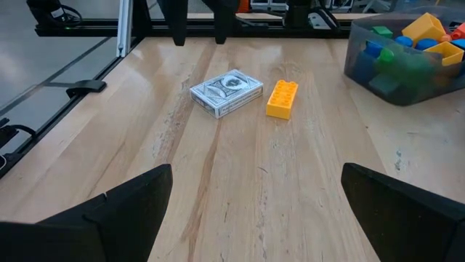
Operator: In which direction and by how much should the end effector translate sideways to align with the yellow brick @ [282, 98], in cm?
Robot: 5.5 centimeters right
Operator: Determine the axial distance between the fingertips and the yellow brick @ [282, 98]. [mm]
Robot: 223 millimeters
